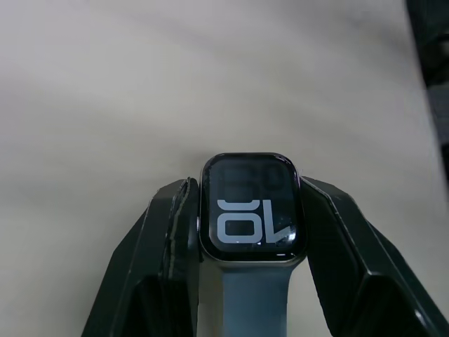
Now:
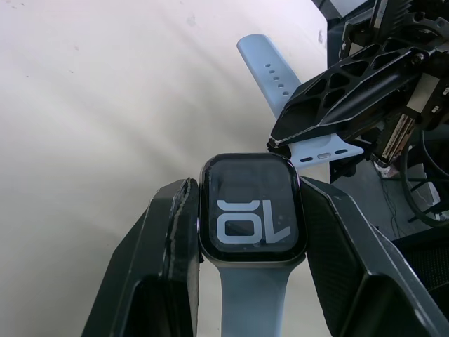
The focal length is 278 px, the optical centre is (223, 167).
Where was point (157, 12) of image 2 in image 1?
out of view
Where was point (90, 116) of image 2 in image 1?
[106, 63]
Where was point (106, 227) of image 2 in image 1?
[146, 165]
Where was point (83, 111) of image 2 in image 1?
[98, 59]
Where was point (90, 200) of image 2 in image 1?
[124, 142]
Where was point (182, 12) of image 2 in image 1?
out of view
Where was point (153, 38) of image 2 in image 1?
out of view
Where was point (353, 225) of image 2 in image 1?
on the gripper
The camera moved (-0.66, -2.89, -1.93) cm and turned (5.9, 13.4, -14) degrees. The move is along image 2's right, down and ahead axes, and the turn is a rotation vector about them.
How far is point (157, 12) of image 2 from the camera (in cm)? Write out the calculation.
In image 1: out of view, so can't triangulate
Estimated depth ≈ 22.2 cm
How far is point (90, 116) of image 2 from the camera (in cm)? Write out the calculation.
In image 1: (106, 63)
Lens distortion: small
Without the rotation = (106, 63) rotated by (-5.9, -13.4, 14) degrees = (57, 48)
Shift in y = 48 − 116 = -68 px
Pixels from centre = 48 − 167 = -119 px
Depth = (focal length × move down − pixels from centre × move ahead) ÷ shift = (278 × (-2.89) − (-119) × (-1.93)) ÷ (-68) = (-803.42 − 229.67) ÷ (-68) = -1033.09 ÷ (-68) = 15.2 cm
